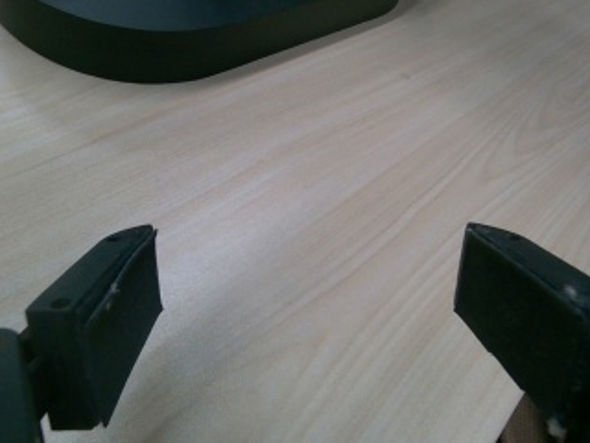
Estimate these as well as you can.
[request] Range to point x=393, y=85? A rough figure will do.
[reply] about 248 millimetres
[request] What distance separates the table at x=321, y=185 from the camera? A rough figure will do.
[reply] about 190 millimetres
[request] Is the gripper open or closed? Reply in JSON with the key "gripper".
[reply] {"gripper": "open"}
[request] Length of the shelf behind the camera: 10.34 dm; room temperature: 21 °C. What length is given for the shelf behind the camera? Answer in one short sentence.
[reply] The shelf behind the camera is given as 10.34 dm long.
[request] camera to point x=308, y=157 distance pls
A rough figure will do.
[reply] about 197 millimetres
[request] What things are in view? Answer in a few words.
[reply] Wood-grain surface, dark rounded-corner object, two black gripper fingers
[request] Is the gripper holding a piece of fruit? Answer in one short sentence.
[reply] No, the gripper isn't holding any fruit.
